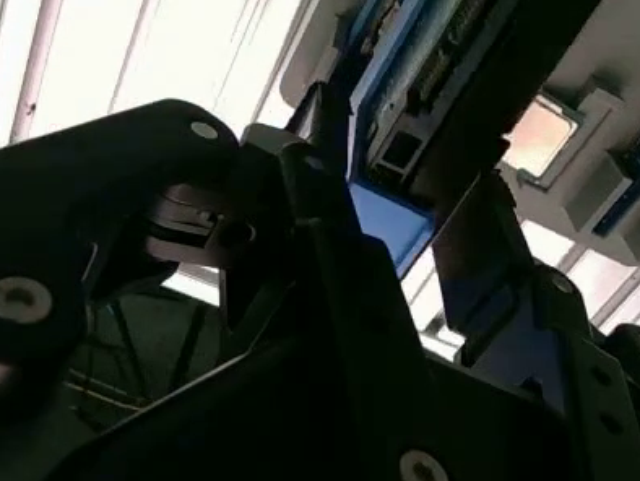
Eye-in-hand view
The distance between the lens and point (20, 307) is 6.7 cm.
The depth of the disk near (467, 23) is 11.9 cm.
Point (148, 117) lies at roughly 10.3 cm from the camera.
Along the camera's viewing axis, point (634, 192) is 27.4 cm out.
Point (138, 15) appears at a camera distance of 27.9 cm.
